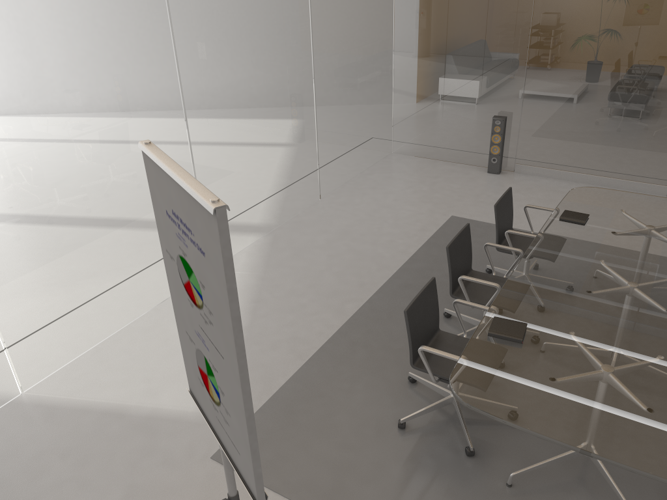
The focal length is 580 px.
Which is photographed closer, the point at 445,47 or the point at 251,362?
the point at 251,362

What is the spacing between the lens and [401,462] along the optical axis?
3.30 metres

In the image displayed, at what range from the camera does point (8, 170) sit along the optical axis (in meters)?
3.52

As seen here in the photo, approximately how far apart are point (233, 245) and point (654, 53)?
4.72m

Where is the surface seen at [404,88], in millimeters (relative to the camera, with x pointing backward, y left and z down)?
(-7586, -937, -2126)

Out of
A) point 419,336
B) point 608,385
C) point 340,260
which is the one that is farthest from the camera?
point 340,260

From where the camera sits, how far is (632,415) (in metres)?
2.59

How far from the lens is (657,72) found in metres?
6.01

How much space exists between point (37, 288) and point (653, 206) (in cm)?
458

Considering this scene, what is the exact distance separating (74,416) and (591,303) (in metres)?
3.28

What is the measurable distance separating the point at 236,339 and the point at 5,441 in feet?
9.23

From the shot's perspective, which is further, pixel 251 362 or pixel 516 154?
pixel 516 154

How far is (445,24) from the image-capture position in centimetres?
696

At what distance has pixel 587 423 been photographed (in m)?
2.55

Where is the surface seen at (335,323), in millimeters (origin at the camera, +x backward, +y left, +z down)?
(-4529, -13, 580)

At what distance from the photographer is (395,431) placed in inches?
138

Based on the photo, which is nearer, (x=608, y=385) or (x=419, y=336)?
(x=608, y=385)

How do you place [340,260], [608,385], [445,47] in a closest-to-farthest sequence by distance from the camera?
1. [608,385]
2. [340,260]
3. [445,47]

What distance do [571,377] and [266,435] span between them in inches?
70.5

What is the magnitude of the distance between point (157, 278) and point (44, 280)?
1.02 m

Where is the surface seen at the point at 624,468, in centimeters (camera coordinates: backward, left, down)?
(-235, -119, 89)

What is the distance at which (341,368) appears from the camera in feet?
13.3

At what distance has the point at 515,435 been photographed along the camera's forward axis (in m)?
3.45
